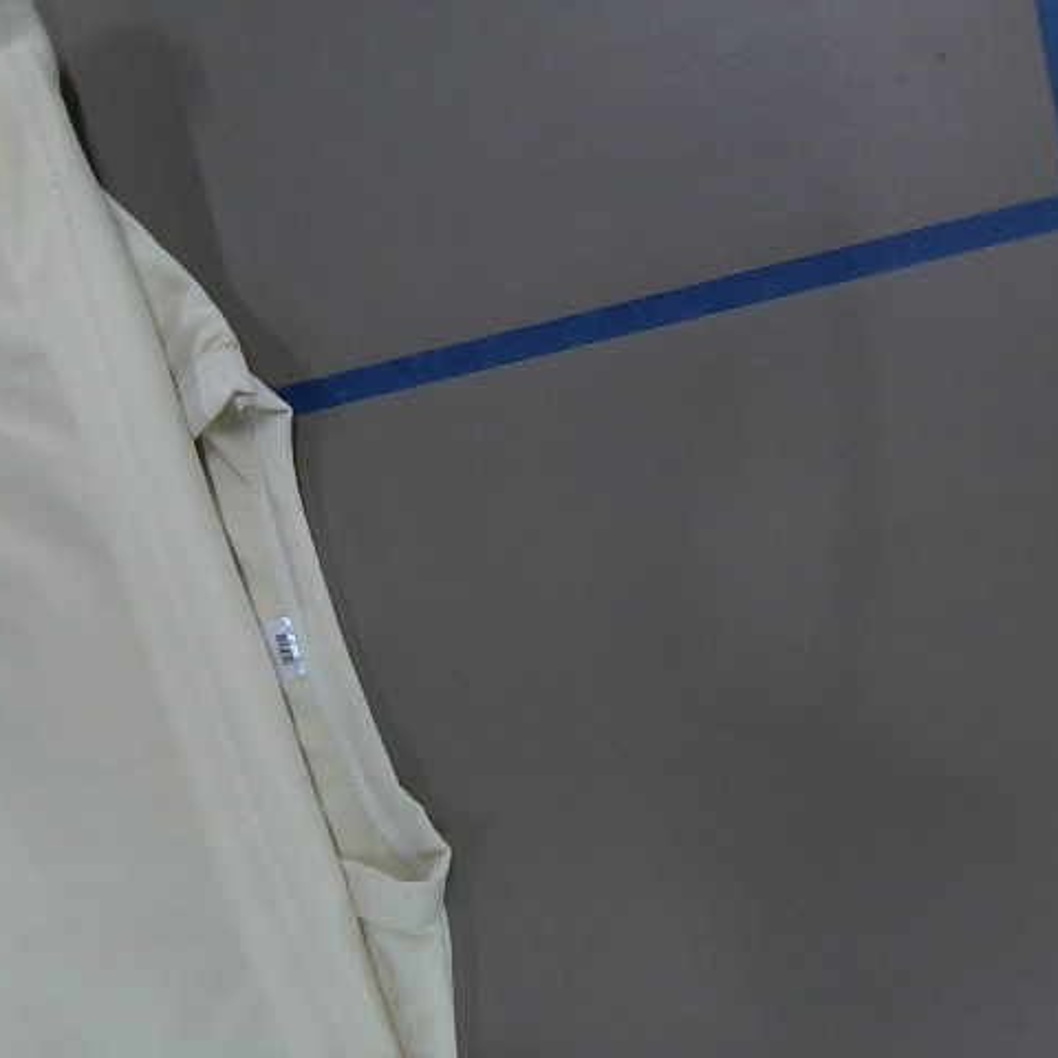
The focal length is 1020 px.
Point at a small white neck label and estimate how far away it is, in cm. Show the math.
Pixel: (281, 638)
Opposite edges: (275, 618), (295, 678)
Span in the image = sqrt((295 - 275)**2 + (678 - 618)**2) = 63 px
Physical span ~ 2.1 cm
Depth = focal length * physical span / span in the image = 1020 * 2.1 / 63 = 34.0 cm
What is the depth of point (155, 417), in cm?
31.5
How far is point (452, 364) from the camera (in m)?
0.318
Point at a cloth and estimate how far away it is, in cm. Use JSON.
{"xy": [192, 860], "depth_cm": 33.9}
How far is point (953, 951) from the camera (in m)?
0.321
